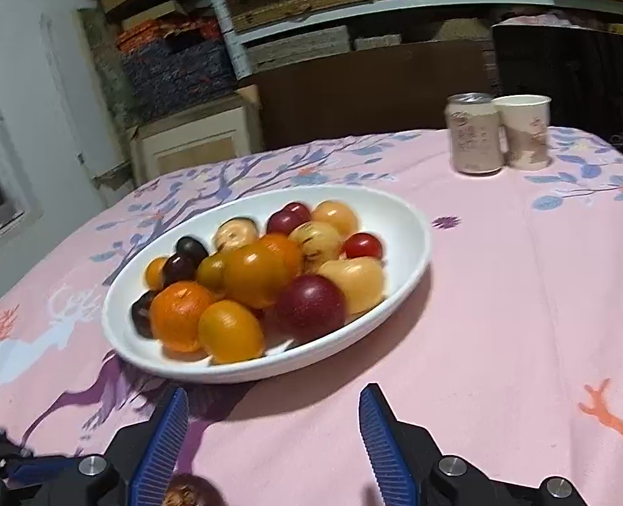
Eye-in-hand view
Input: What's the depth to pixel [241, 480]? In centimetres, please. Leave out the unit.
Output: 15.9
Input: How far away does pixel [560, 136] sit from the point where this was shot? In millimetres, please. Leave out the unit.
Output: 482
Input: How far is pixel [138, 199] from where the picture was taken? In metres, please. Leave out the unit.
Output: 0.652
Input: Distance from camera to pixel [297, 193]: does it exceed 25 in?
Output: nope
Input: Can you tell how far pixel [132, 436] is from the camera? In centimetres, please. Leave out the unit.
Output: 8.0
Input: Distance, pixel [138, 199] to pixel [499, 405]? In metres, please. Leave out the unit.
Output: 0.664
